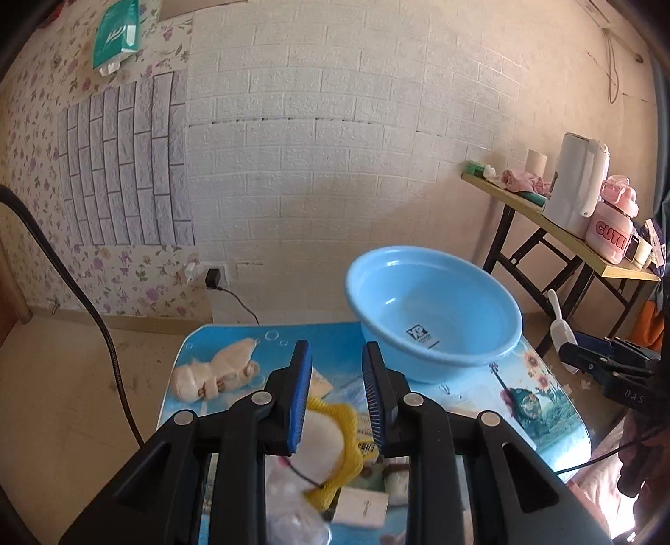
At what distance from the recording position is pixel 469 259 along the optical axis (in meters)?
0.950

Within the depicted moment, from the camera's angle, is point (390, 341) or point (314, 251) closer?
point (390, 341)

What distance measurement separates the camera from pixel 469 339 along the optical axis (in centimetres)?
36.1

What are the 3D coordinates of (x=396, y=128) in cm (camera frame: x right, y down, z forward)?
(17.9, -42.4, 66.7)

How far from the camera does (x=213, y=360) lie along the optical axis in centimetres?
26.3

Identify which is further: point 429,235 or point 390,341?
point 429,235

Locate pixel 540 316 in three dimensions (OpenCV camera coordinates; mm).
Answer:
(1319, 266, 1269)

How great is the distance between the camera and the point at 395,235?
2.831ft

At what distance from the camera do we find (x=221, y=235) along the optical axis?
2.599 feet

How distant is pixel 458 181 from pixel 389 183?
249 mm

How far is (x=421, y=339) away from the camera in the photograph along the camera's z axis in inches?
14.64

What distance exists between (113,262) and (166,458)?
1.125 metres

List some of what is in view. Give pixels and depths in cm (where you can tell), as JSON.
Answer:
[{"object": "side table", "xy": [555, 228], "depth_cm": 39.9}, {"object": "white kettle", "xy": [578, 188]}, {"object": "small picture-printed table", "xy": [541, 405], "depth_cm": 25.6}, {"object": "light blue basin", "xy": [435, 319], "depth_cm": 40.9}, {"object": "beige rolled bandage toy", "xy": [215, 375], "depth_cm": 25.1}]

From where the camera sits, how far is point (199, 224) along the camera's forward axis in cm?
76.0

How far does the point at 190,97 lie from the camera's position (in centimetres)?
53.7

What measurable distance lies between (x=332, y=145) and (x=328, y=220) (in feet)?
0.768

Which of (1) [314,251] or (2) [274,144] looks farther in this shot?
(1) [314,251]

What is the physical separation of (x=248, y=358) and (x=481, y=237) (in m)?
0.950
